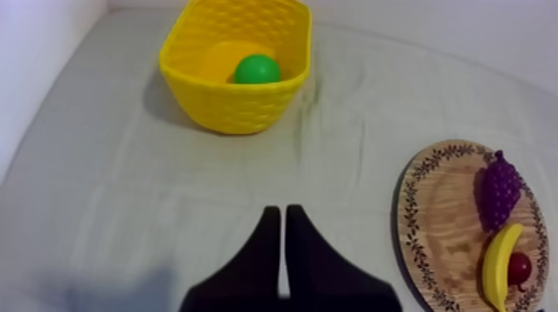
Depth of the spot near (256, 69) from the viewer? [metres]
0.449 m.
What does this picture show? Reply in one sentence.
A dark gripper points over a pale surface holding a yellow basket with a green ball-like object inside, and a round patterned board with purple grapes, a banana and a small red fruit on it.
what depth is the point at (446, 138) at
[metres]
0.510 m.
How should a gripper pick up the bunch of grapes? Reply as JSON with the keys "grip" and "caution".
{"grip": "close gently around the middle of the bunch", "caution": "avoid bumping the other items lying beside it"}
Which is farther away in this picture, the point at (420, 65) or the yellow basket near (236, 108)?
The point at (420, 65).
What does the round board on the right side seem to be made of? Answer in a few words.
Wood, or something wood-like
